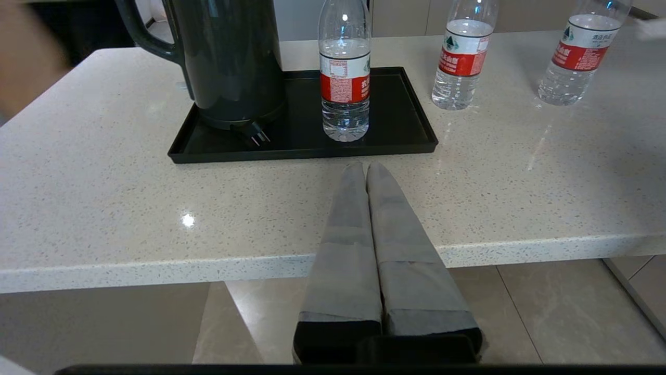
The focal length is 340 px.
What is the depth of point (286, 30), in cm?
179.5
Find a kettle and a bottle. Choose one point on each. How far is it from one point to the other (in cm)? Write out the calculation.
Kettle: pixel (222, 50), depth ≈ 41.8 cm
Bottle: pixel (597, 17), depth ≈ 44.5 cm
Difference across the image ≈ 49.6 cm
Depth difference = 44.5 - 41.8 = 2.7 cm
Total distance = sqrt(difference across the image^2 + depth difference^2) = sqrt(49.6^2 + 2.7^2) = 49.7 cm
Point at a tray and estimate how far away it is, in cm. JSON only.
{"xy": [401, 134], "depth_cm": 47.8}
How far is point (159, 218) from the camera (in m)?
0.38
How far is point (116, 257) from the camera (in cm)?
34.0
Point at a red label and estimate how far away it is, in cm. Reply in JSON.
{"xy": [574, 58], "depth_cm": 47.9}
